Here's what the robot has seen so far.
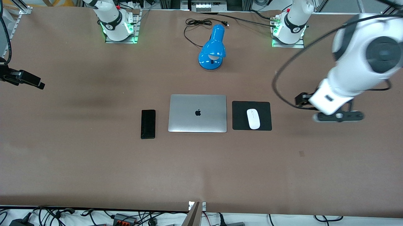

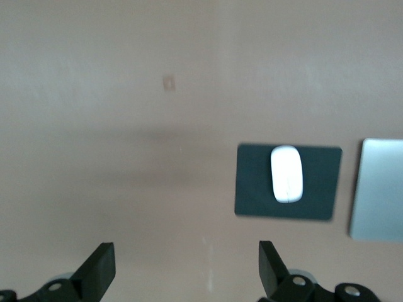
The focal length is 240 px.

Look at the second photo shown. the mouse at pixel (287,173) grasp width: 0.06 metres
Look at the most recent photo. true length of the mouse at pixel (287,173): 0.12 metres
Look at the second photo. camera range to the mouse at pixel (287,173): 0.49 metres
